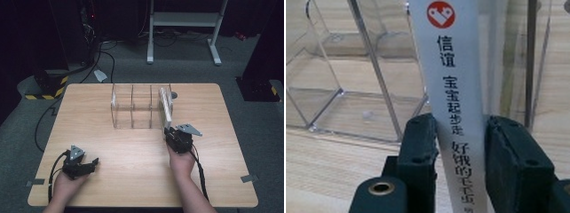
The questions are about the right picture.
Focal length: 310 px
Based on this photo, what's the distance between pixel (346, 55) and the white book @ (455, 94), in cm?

25.4 cm

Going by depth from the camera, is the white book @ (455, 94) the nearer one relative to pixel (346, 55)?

Yes

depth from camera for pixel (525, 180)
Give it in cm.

7.2 cm

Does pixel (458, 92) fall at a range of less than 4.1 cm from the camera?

No

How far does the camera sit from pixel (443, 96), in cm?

9.0 cm

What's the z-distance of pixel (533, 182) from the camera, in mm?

72 mm

